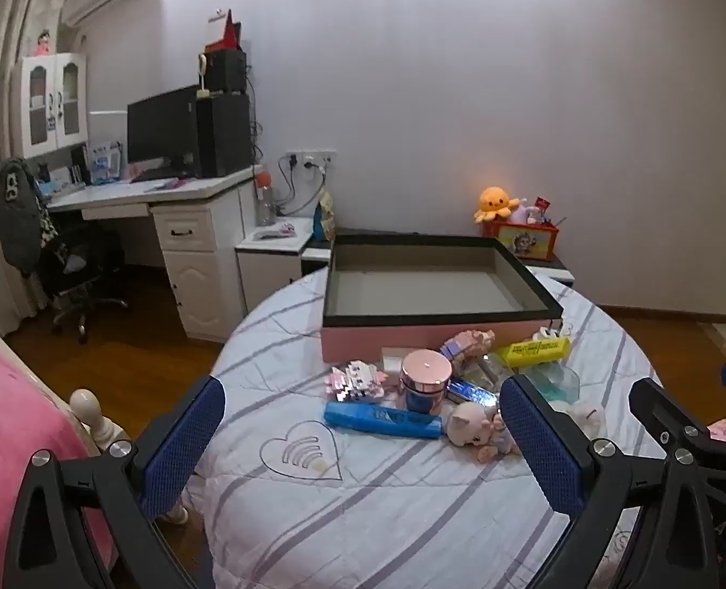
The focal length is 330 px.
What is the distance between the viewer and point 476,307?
44.7 centimetres

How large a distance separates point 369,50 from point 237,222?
981mm

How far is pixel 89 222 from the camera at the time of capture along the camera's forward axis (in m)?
1.335

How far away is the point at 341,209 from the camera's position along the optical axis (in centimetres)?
159.3

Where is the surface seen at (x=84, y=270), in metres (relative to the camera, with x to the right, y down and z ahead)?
(-1.464, -0.109, 1.293)

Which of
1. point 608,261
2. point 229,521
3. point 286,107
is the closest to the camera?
point 229,521

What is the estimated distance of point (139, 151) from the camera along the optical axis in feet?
4.550

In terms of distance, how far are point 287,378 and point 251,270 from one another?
115.6 cm

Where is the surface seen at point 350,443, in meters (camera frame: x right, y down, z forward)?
(-0.010, 0.125, 0.259)

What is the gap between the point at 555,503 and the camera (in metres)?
0.064

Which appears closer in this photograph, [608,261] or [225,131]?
[225,131]

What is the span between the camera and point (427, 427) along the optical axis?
10.34 inches

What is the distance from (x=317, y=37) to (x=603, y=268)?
6.296ft

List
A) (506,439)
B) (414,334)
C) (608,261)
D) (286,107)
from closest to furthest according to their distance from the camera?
(506,439)
(414,334)
(286,107)
(608,261)

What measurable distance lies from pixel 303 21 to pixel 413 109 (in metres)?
0.693

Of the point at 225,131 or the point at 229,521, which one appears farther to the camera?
the point at 225,131

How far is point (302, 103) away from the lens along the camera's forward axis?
4.446 ft

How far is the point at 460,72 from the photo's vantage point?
3.920 ft

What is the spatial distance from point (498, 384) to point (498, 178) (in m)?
1.370

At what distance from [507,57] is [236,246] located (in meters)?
1.501

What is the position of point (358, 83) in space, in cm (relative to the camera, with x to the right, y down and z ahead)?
(-1.9, -95.0, 128.3)

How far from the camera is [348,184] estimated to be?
5.020 feet

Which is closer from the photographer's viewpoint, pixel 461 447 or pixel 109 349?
pixel 461 447
